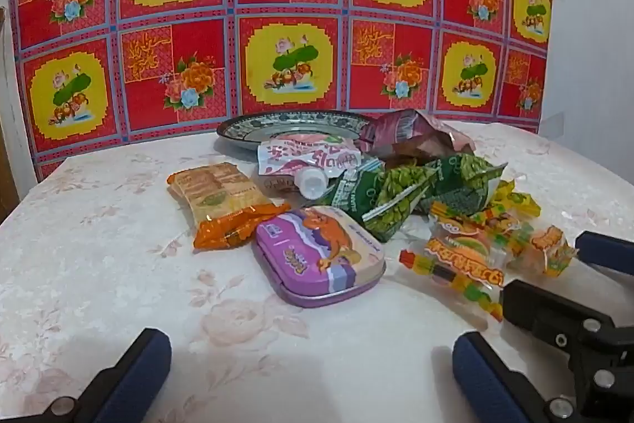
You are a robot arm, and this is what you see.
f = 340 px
1. If the orange cracker pack were nudged toward the picture's centre line, which way would it travel, left or right?
Right
2. Sweeping the orange cracker pack away from the green pea packs means moving it which way in the image, left or right?
Left
3. From the camera's view, does putting your hand on the right side of the green pea packs and pushing move the green pea packs toward the pink pouch?
Yes
